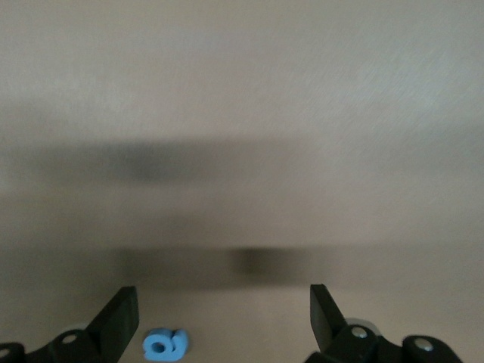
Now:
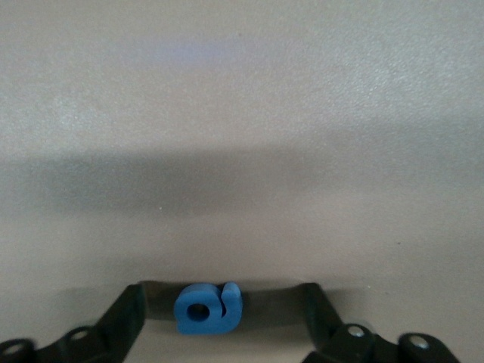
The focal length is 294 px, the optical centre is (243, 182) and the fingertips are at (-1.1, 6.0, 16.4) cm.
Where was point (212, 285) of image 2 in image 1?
[169, 330]
